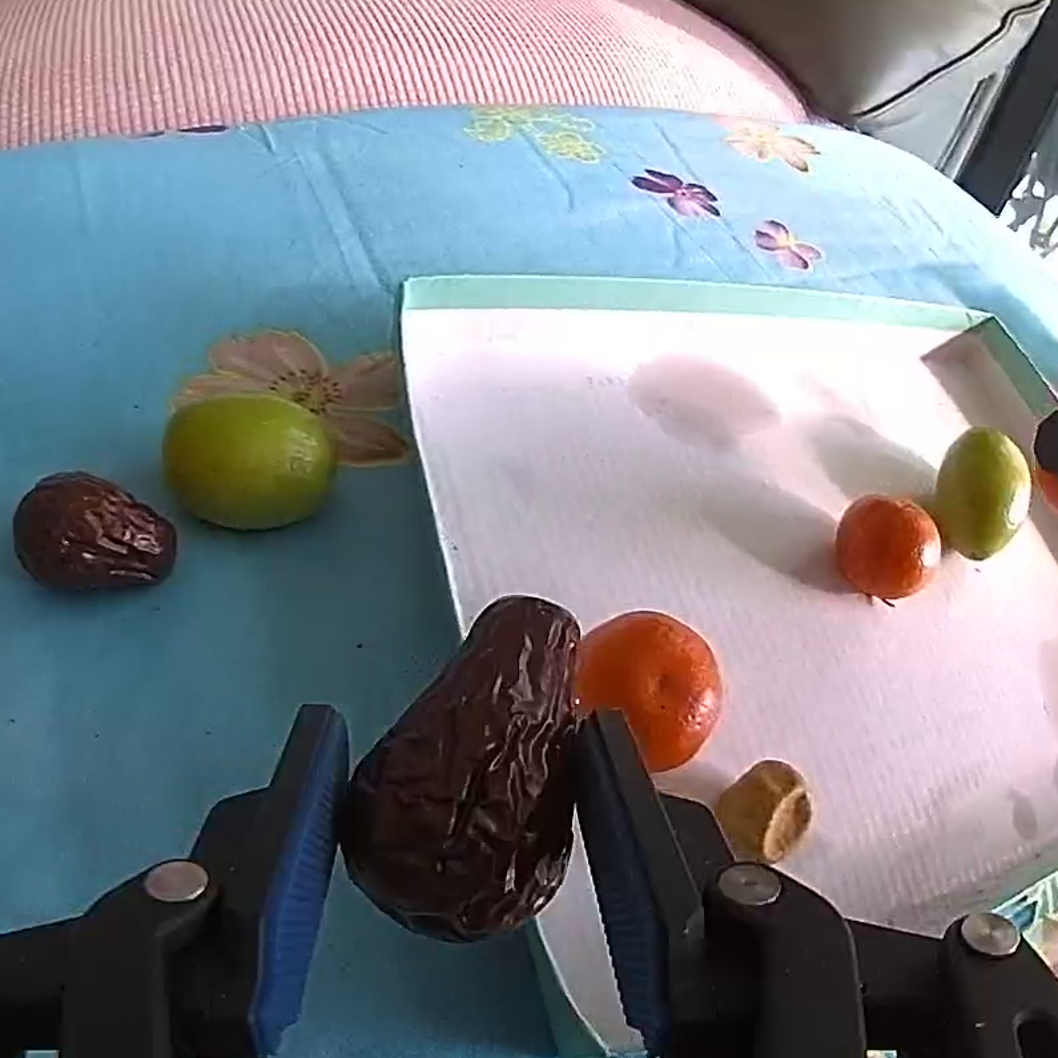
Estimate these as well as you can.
Is the green fruit at <249, 461> slimmer than 4 inches?
A: No
B: Yes
Answer:
B
To end up at the white tray at <626, 443>, should the green fruit at <249, 461> be nudged left or right?
A: right
B: left
Answer:
A
For the wrinkled dark date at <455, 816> to end up at the green fruit at <249, 461>, does it shift right or left?
A: left
B: right
Answer:
A
